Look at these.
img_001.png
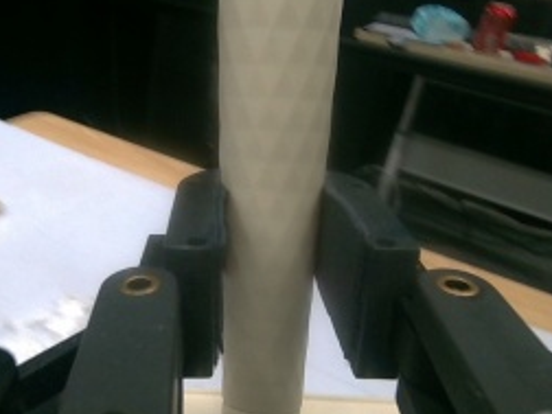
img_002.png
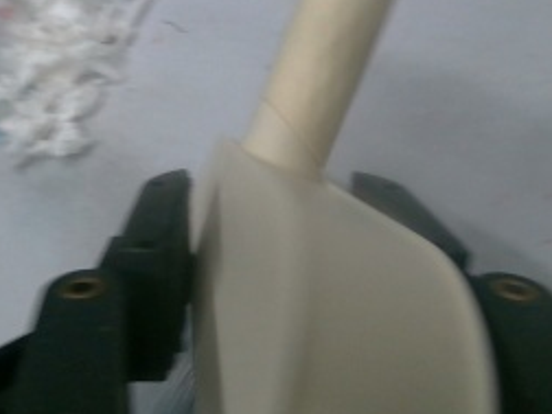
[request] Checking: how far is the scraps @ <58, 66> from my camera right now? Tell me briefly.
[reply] Measured from the camera, the scraps @ <58, 66> are 30.0 centimetres away.
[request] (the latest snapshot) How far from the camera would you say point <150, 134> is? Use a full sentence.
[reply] Seen from the camera, point <150, 134> lies at a depth of 23.5 centimetres.
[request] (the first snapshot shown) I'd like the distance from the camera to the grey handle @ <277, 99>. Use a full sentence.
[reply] The grey handle @ <277, 99> has a depth from the camera of 8.7 centimetres.
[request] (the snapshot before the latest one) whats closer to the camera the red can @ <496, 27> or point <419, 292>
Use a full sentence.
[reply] Comparing how far the red can @ <496, 27> and point <419, 292> are from the camera, the nearer is point <419, 292>.
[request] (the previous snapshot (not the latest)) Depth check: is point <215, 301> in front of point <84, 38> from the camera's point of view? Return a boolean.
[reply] True
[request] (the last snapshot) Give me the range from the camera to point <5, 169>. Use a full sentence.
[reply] From where the picture was taken, point <5, 169> is about 27.2 centimetres away.
